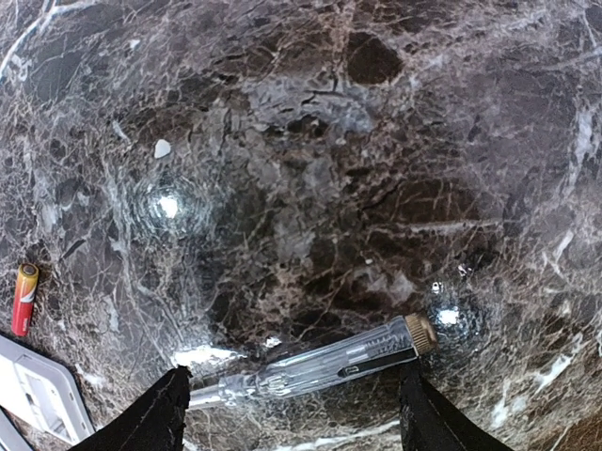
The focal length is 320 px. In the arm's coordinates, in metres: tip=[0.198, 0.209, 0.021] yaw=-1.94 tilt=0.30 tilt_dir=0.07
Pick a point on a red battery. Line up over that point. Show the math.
Red battery: at (28, 276)
Going straight down, the gripper lands at: (293, 385)
Gap right in the picture ≈ -0.118 m
Gap up in the picture ≈ 0.028 m
Picture right, in the arm's axes = (cos(yaw), sin(yaw)) = (cos(-1.94), sin(-1.94)) = (-0.361, -0.933)
Picture up, in the arm's axes = (-sin(yaw), cos(yaw)) = (0.933, -0.361)
Move = gap right × picture right + gap up × picture up = -0.118 × (-0.361, -0.933) + 0.028 × (0.933, -0.361) = (0.069, 0.100) m
Target = tip + move = (0.198, 0.209) + (0.069, 0.100) = (0.267, 0.309) m
Distance to move = √(0.069² + 0.100²) = 0.121 m
Lined up before moving (within 0.02 m)? 0.121 ≥ 0.02, so no
